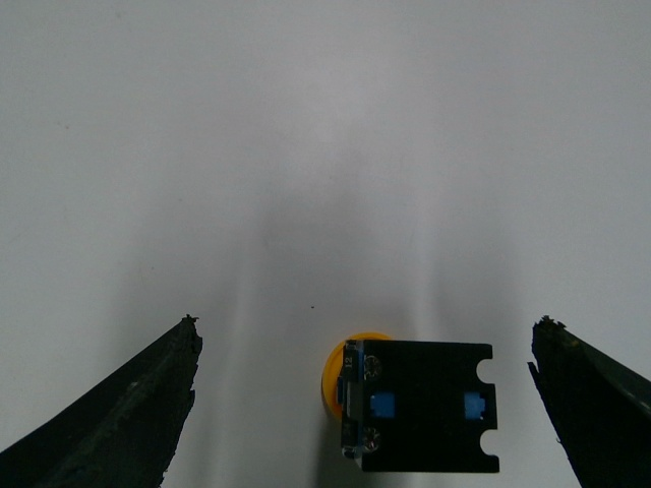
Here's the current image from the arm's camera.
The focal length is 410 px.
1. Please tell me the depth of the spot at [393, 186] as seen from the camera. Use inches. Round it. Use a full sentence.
The range from the camera to the spot at [393, 186] is 8 inches.
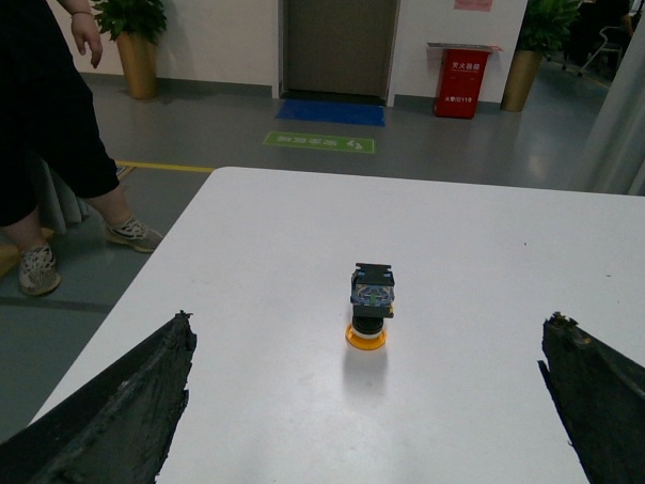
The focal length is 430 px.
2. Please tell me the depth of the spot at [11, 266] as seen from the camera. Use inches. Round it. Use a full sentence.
The range from the camera to the spot at [11, 266] is 59 inches.
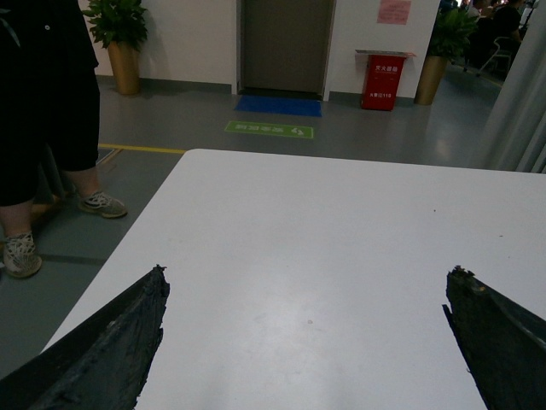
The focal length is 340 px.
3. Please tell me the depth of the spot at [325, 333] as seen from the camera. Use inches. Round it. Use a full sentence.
The range from the camera to the spot at [325, 333] is 13 inches.
